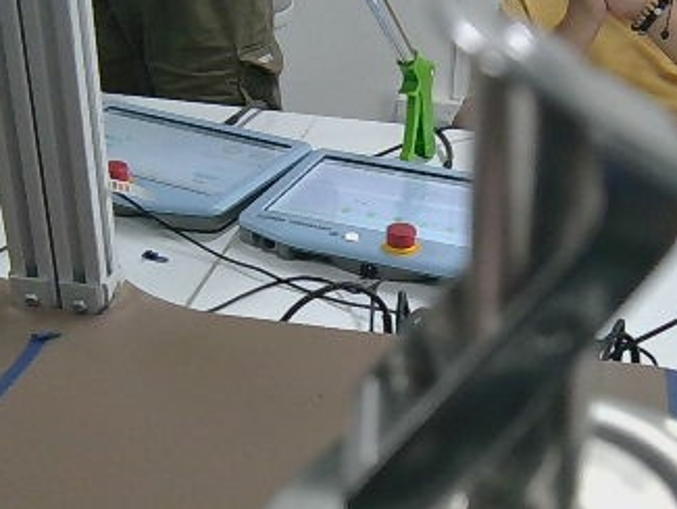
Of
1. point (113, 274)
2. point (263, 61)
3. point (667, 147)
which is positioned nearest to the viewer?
point (667, 147)

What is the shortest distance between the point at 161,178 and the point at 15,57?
47.0 cm

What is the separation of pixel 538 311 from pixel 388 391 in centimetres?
3.5

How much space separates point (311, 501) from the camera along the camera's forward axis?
0.639ft

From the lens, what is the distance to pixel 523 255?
5.13 inches

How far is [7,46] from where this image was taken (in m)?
0.569

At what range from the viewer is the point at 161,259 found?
93.6 cm

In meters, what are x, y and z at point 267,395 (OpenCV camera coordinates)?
(-0.042, 0.084, 0.577)

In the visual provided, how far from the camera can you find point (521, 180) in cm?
12.6

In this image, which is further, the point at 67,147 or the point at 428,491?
the point at 67,147

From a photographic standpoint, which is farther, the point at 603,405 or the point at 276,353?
the point at 276,353

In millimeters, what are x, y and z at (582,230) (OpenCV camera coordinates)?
(32, -3, 124)

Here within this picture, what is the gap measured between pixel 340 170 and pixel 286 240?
0.589 ft

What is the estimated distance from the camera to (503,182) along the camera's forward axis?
128 mm

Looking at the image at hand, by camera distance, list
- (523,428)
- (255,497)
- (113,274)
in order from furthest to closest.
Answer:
(113,274) → (255,497) → (523,428)

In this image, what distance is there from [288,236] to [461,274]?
2.588 ft

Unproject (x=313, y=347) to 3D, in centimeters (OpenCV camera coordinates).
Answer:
(-1.6, 6.0, 62.4)

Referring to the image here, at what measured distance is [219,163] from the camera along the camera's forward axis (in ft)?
3.564

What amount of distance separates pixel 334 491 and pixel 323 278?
2.345 feet

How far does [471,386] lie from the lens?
0.141 metres

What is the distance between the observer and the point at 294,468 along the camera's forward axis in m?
0.517

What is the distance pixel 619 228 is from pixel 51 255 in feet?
1.804

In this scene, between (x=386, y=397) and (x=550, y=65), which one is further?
(x=386, y=397)
